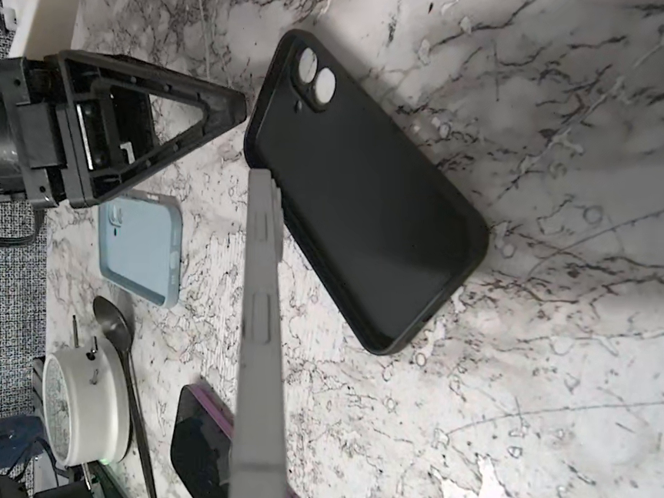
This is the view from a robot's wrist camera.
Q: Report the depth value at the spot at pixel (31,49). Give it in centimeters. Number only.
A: 24.9
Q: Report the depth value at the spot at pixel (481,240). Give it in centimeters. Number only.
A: 20.2
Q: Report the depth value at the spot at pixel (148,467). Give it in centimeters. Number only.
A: 41.6
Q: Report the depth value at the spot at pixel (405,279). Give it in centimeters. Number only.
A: 22.8
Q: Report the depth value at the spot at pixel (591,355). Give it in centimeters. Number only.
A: 17.7
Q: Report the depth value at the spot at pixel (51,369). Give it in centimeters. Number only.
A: 46.0
